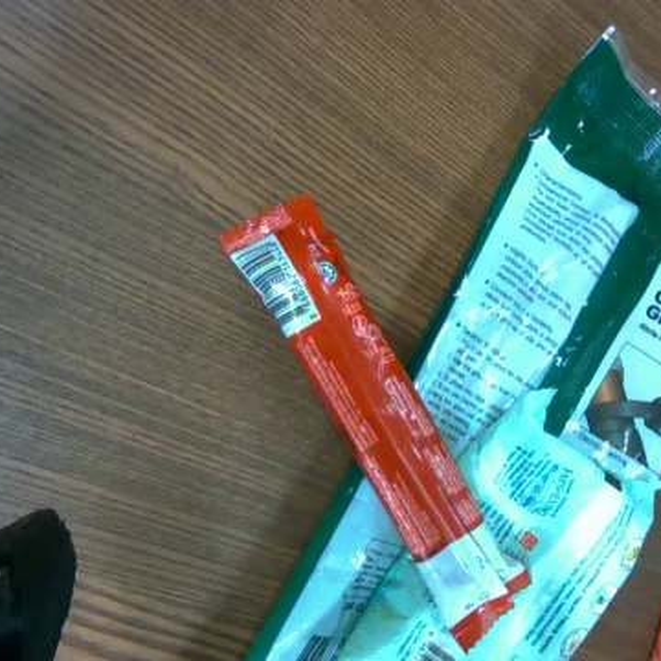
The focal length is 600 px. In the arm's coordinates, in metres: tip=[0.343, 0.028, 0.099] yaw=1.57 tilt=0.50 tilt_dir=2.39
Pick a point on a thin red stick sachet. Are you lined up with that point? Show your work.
Thin red stick sachet: at (281, 248)
Going straight down, the gripper lands at: (261, 400)
Offset right in the picture ≈ 0.006 m
Offset up in the picture ≈ 0.050 m
Picture right, in the arm's axes = (cos(yaw), sin(yaw)) = (cos(1.57), sin(1.57)) = (0.001, 1.000)
Picture up, in the arm's axes = (-sin(yaw), cos(yaw)) = (-1.000, 0.001)
Move = offset right · picture right + offset up · picture up = 0.006 · (0.001, 1.000) + 0.050 · (-1.000, 0.001) = (-0.050, 0.006) m
Target = tip + move = (0.343, 0.028) + (-0.050, 0.006) = (0.293, 0.034) m
Length of the move = √((-0.050)² + 0.006²) = 0.050 m
Lined up (within 0.02 m)? 0.050 ≥ 0.02, so no
